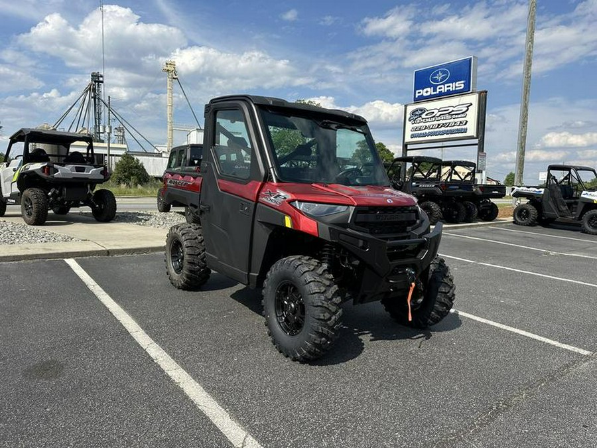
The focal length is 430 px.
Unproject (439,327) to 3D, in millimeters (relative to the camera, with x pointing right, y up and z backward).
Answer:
(1464, -1075, -4484)

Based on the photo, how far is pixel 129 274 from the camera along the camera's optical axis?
613 centimetres

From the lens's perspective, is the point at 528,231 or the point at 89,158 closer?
the point at 89,158

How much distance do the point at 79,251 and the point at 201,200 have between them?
3442mm

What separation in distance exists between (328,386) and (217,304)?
7.04ft

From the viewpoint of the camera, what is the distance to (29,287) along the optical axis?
5.23 m

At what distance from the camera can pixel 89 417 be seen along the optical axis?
2.60m

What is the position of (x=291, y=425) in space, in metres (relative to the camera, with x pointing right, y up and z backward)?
(-0.04, -1.22, -2.62)

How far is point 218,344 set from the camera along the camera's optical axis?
3781 millimetres

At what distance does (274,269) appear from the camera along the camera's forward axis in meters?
3.63

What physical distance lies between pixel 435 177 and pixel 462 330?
11.6 meters

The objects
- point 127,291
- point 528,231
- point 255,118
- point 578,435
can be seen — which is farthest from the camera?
point 528,231

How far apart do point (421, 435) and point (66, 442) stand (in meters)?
2.01

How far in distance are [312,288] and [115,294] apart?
9.75 feet

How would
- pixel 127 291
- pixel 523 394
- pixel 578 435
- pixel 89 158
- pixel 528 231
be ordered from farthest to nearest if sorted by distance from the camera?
pixel 528 231 → pixel 89 158 → pixel 127 291 → pixel 523 394 → pixel 578 435

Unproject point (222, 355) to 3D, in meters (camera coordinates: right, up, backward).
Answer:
(-0.63, -1.08, -3.55)

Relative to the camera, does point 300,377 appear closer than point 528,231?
Yes

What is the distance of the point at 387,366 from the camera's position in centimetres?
349

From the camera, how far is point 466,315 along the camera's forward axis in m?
4.93

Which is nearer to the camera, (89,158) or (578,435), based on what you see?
(578,435)

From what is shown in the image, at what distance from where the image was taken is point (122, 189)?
35.4m

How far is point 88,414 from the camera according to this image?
8.62 ft

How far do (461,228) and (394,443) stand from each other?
42.2 ft
